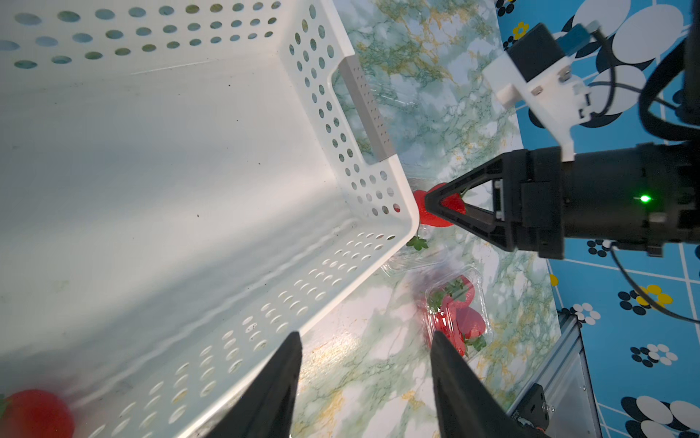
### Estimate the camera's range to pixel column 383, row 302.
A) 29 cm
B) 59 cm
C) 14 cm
A)

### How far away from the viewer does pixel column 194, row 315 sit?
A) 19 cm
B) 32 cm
A)

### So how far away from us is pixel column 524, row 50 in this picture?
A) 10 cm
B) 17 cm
B)

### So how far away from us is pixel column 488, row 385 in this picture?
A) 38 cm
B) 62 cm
A)

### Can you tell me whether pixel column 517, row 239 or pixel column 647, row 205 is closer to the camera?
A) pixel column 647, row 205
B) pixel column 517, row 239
A)

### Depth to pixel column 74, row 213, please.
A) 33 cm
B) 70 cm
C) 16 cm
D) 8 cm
C)

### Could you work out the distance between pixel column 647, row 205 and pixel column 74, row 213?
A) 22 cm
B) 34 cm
B)

